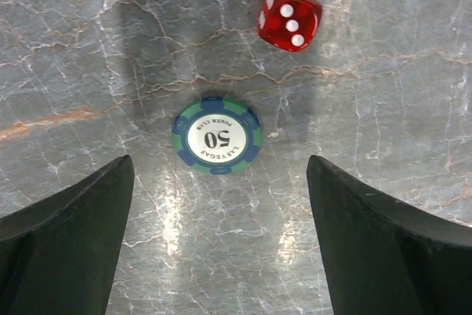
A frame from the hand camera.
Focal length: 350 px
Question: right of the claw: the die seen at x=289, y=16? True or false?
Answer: true

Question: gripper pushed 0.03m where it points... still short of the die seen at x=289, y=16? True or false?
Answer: false

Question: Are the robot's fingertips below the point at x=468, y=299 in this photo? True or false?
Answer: false

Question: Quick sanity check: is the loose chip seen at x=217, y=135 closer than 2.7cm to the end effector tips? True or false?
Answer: true

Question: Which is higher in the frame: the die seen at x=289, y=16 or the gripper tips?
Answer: the die seen at x=289, y=16

